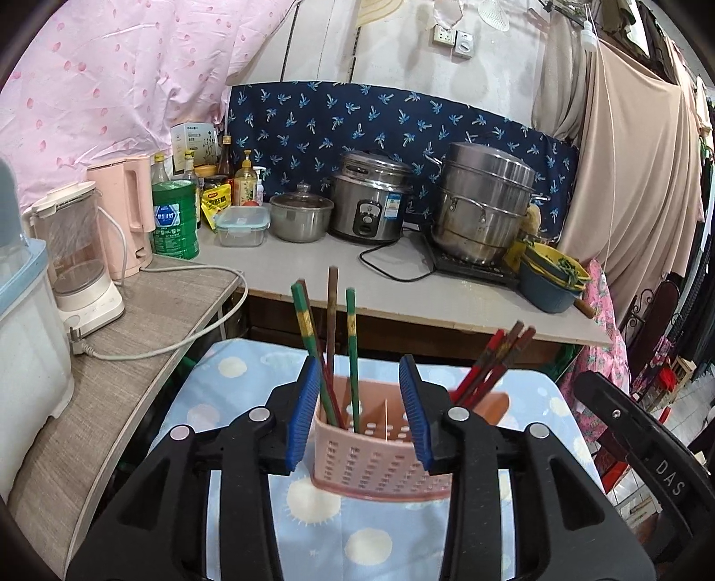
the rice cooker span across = 225 mm
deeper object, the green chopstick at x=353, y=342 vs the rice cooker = The rice cooker
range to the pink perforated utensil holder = 209 mm
